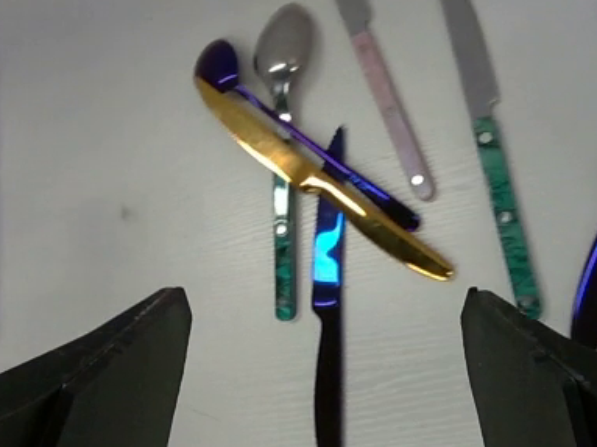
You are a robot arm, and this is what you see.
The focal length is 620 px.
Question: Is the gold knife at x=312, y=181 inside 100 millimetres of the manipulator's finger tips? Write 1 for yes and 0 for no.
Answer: 0

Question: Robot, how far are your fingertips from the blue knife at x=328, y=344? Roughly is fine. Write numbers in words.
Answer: Two hundred twenty-eight millimetres.

